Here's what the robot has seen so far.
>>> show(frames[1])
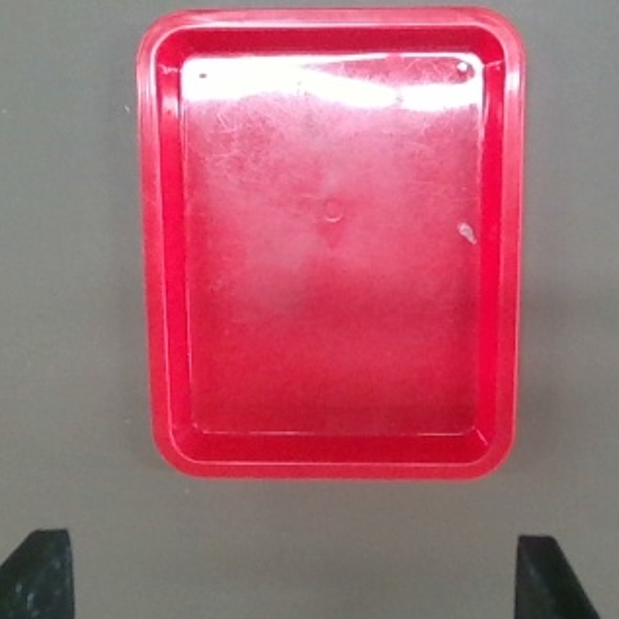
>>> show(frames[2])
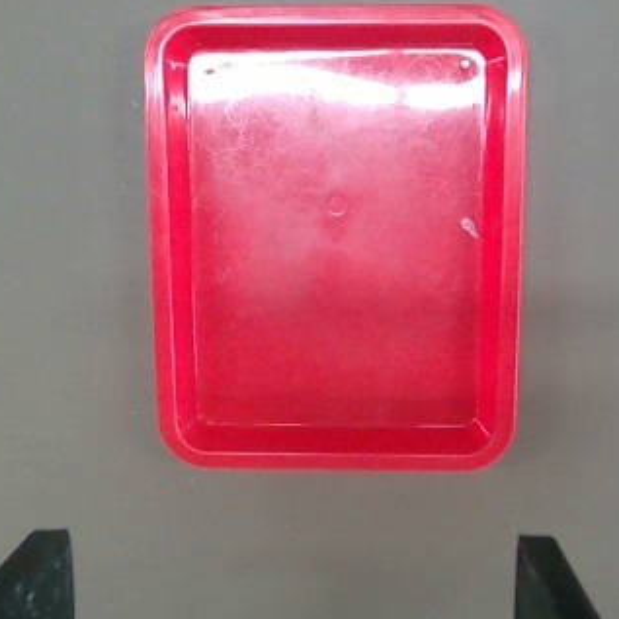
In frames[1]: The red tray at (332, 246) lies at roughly 21.9 inches from the camera.
